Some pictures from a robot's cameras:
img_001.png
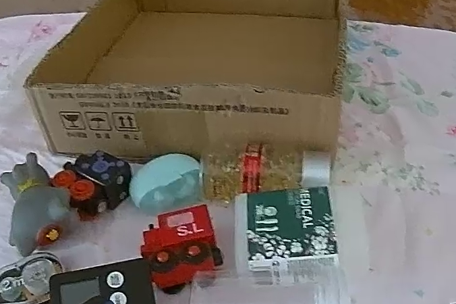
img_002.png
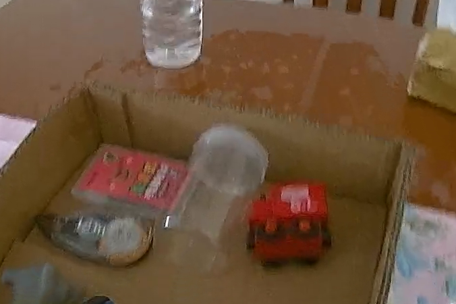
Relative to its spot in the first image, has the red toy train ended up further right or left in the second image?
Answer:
Right
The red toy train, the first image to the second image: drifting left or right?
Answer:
Right
